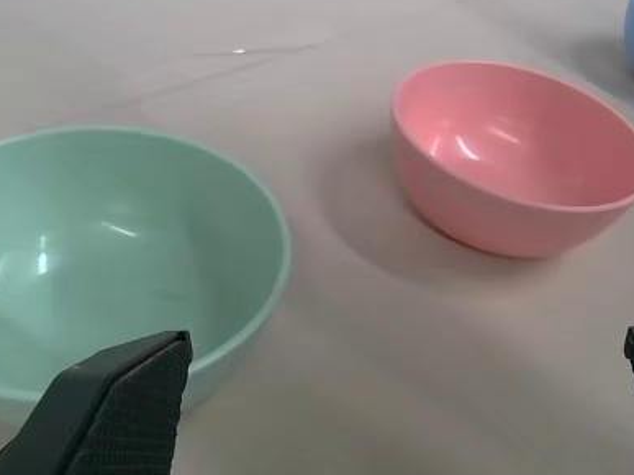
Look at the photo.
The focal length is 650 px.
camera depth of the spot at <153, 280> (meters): 0.27
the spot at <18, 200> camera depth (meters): 0.27
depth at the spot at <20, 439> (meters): 0.07
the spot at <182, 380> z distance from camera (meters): 0.10
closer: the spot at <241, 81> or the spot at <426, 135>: spot at <426, 135>
